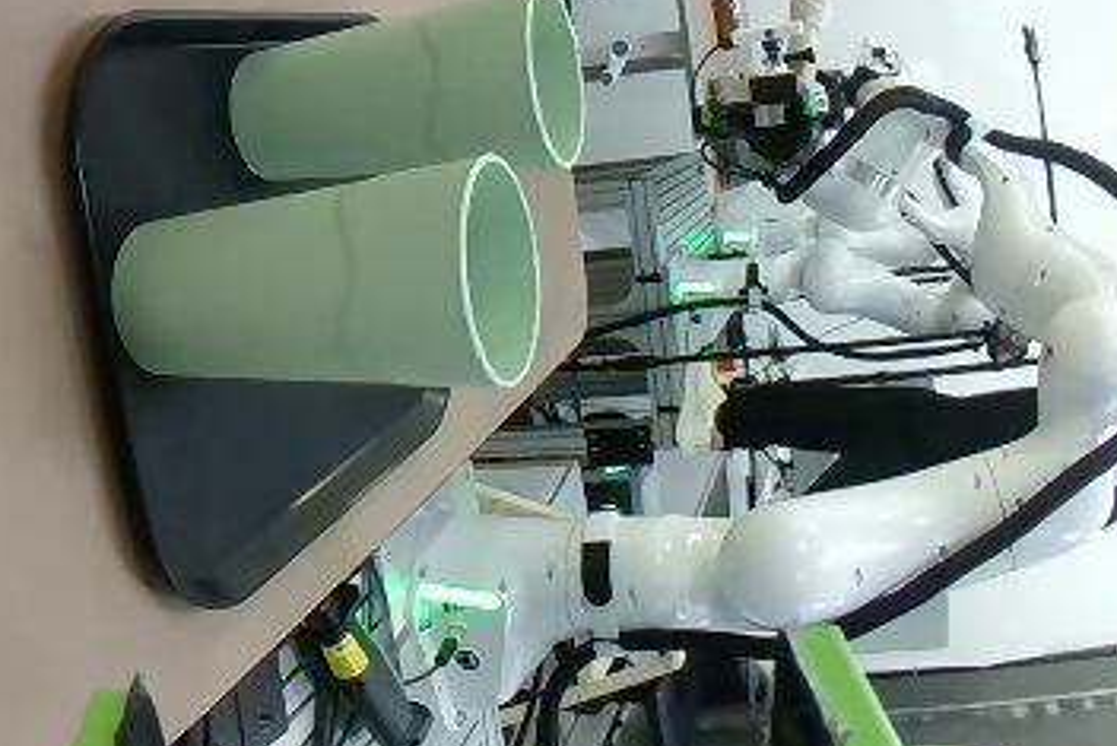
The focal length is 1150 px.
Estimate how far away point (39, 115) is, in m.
0.421
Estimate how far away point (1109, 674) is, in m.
3.914
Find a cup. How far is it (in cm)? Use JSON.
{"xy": [474, 77], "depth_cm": 48.1}
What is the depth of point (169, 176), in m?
0.491
